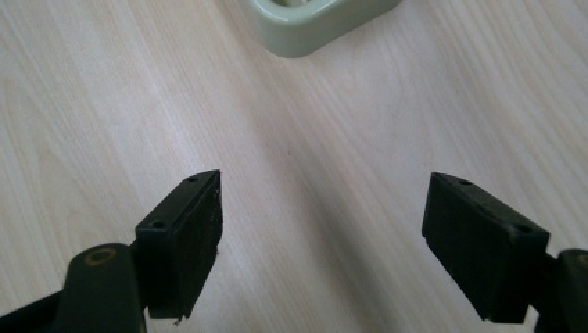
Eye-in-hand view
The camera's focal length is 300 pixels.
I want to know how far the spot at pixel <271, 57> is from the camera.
6.3 inches

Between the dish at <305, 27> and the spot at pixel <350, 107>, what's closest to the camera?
the dish at <305, 27>

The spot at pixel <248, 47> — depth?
6.3 inches

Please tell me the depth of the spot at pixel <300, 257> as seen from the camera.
6.1 inches

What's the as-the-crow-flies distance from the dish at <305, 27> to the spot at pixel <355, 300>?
5.3 inches

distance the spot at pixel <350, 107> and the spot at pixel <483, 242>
4.0 inches

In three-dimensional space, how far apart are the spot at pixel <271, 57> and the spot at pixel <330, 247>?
4.1 inches

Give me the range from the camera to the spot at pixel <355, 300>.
6.1 inches

